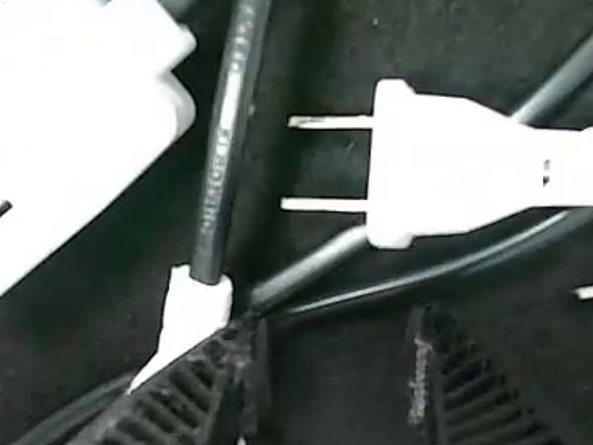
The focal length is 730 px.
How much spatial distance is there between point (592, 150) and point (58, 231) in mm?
76

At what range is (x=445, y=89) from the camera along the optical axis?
114 mm

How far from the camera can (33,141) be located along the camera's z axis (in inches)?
4.19

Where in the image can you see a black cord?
(244, 60)

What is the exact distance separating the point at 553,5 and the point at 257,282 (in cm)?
6.4

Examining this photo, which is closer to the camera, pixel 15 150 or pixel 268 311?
pixel 15 150

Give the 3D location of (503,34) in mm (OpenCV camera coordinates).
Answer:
(31, -28, 111)

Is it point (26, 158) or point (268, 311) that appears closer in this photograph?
point (26, 158)

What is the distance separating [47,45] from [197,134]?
0.03m

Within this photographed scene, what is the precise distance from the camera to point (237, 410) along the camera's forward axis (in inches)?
4.41

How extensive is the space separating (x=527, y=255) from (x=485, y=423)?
3.3 centimetres

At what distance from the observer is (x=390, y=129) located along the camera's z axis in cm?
10.1

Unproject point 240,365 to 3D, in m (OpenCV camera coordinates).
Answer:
(-0.009, 0.022, 0.113)

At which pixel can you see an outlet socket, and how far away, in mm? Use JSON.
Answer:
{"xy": [0, 205], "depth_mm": 110}

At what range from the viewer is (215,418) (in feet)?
0.34

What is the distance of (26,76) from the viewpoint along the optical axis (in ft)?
0.34

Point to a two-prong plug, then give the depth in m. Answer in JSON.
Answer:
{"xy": [466, 163], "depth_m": 0.099}

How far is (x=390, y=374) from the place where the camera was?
128 mm

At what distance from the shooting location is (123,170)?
0.11 m
